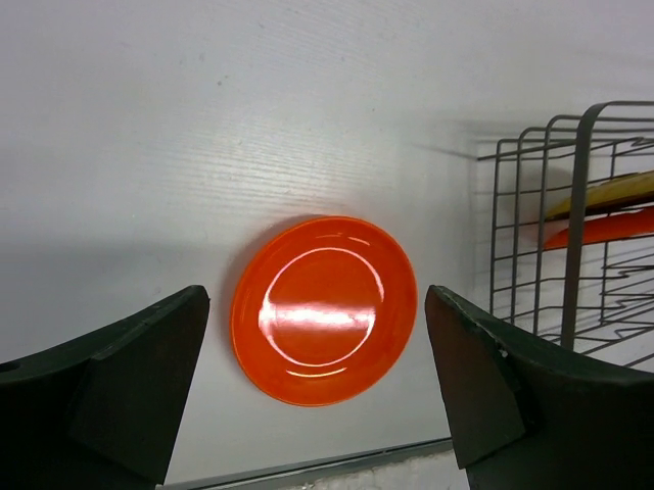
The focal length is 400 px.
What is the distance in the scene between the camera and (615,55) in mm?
418

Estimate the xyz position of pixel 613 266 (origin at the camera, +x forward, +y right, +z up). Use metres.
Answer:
(0.470, 0.338, -0.020)

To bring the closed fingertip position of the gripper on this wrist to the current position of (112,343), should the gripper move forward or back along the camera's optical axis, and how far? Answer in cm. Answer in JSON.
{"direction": "back", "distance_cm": 5.9}

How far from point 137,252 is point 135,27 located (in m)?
0.135

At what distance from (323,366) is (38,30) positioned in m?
0.282

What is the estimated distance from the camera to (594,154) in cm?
42.6

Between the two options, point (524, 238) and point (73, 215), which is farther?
point (524, 238)

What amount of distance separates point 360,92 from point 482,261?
0.196 metres

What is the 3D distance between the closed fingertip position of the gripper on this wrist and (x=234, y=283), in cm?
14.7

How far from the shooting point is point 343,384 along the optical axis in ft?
1.062

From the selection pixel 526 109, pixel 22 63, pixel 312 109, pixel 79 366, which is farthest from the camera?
pixel 526 109

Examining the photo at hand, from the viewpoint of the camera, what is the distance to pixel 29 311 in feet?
0.766

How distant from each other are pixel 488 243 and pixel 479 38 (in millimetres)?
182

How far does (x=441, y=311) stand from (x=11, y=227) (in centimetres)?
23.9

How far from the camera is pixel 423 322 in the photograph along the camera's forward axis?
36.2 cm

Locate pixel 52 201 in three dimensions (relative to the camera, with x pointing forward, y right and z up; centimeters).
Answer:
(23.0, -16.1, 2.8)

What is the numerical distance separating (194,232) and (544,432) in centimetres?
23.9

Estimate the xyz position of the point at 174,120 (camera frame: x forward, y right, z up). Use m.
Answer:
(0.250, -0.098, 0.082)

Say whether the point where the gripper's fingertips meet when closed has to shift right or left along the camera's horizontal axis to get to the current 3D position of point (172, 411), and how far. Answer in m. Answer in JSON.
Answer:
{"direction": "left", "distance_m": 0.041}

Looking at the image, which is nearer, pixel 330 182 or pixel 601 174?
pixel 330 182

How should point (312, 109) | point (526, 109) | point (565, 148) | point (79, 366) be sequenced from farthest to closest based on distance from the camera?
point (565, 148) > point (526, 109) > point (312, 109) > point (79, 366)

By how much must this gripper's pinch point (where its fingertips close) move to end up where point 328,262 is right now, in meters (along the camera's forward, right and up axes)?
(0.158, 0.005, 0.007)

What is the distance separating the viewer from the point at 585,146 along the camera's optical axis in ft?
0.832

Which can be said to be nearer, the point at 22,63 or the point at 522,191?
the point at 22,63

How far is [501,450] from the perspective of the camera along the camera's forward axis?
0.085 m

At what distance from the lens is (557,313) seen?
43.9cm

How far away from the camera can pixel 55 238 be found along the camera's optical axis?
23.3 centimetres
